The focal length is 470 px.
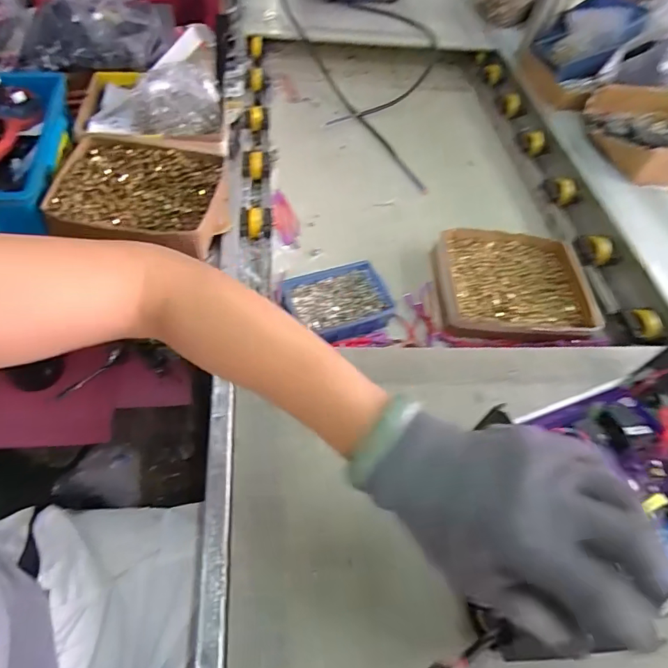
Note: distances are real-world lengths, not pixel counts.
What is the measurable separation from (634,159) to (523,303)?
1.205 feet

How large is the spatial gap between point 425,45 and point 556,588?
3.962 feet

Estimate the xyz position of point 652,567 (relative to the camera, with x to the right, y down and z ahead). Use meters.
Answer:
(0.141, 0.103, 0.233)

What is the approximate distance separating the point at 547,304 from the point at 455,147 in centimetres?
40.1

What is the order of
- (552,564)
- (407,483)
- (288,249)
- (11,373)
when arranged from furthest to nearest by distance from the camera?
(11,373) → (288,249) → (407,483) → (552,564)

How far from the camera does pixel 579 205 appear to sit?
849 millimetres

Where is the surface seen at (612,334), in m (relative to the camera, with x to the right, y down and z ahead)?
(0.402, -0.003, 0.722)

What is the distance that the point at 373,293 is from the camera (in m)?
0.69

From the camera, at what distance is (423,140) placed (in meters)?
0.95

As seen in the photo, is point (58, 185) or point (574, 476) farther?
point (58, 185)

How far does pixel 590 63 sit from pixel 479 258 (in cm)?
53.7

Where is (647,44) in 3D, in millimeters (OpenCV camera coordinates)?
(591, -551, 890)

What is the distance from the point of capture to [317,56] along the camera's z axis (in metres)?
1.09

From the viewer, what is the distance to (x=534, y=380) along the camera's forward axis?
0.61 metres

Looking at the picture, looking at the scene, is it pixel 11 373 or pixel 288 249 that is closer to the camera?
pixel 288 249

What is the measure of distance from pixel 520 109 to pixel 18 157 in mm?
949

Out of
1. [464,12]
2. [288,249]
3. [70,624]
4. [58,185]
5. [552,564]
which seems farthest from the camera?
[464,12]

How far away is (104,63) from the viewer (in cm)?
72.7

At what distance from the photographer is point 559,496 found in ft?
0.81

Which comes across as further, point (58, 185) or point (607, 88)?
point (607, 88)

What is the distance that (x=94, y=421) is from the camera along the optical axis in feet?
2.97

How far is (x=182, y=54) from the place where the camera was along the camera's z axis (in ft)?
2.38

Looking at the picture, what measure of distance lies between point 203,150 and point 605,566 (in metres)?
0.66
